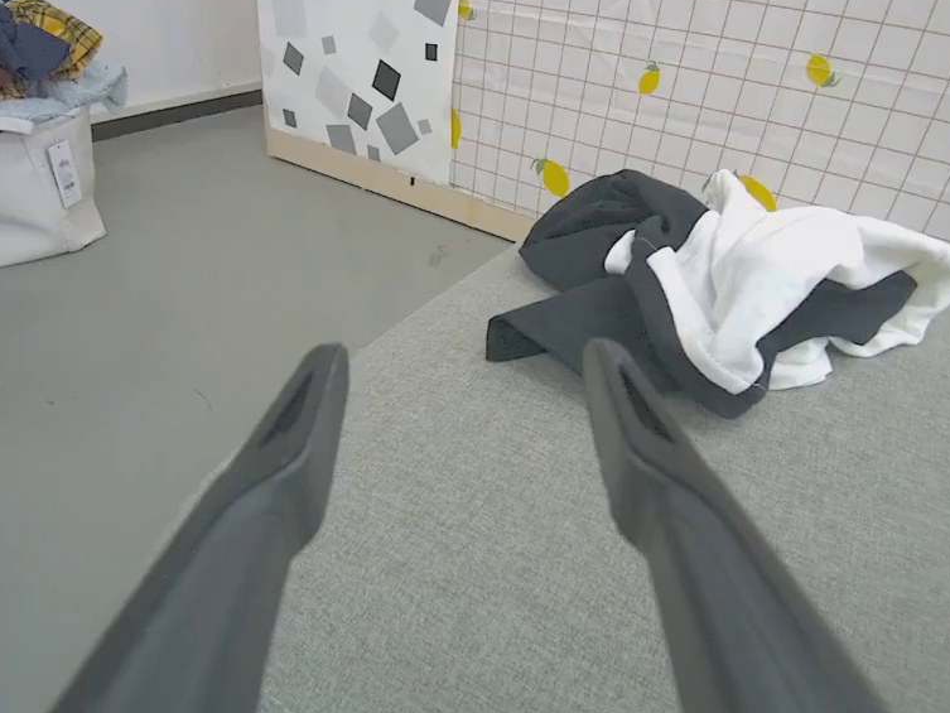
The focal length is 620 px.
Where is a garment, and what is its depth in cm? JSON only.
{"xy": [731, 285], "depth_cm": 29.0}
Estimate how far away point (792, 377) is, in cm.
32.2
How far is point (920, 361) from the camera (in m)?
0.345
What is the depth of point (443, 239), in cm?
128.8
